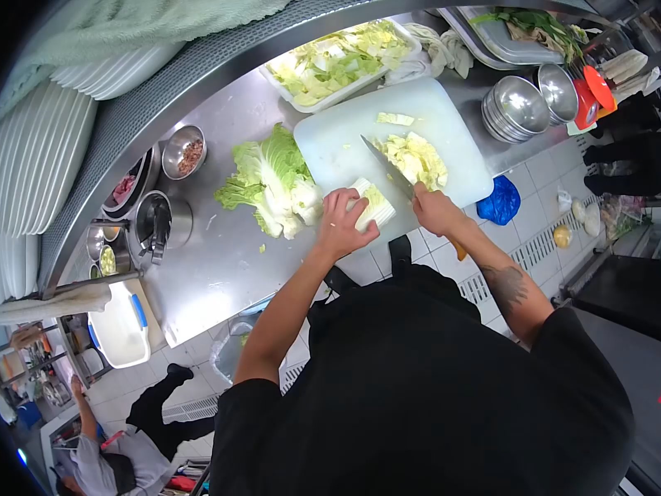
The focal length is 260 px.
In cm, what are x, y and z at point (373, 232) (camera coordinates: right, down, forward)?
(8.3, -3.1, 49.2)

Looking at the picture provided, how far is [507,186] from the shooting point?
1.168 meters

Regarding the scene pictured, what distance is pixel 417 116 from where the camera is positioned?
52.6 cm

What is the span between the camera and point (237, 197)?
1.944ft

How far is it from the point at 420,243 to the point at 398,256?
144 millimetres

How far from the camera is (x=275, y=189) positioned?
543 mm

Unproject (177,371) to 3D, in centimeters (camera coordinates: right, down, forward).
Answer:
(-122.5, 93.9, 156.6)

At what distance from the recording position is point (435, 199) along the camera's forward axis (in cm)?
43.0

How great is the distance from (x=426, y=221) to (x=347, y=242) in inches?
5.95

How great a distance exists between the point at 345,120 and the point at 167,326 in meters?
0.773

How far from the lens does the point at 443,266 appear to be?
137.4 centimetres

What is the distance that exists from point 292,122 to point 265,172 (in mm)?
142

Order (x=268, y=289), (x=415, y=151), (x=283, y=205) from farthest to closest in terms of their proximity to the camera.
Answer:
(x=268, y=289) → (x=283, y=205) → (x=415, y=151)

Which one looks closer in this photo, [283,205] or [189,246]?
[283,205]

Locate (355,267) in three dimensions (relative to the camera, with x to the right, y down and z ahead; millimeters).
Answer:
(131, 105, 1356)

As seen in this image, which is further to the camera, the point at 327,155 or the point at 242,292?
the point at 242,292

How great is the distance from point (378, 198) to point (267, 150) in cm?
28.2

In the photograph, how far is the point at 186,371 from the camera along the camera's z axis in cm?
157.1

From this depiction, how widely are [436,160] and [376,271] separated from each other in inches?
36.44

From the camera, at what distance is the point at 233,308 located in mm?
616

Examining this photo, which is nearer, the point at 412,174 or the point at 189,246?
the point at 412,174

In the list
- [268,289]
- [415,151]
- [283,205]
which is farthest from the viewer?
[268,289]

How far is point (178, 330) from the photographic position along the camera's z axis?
653 mm
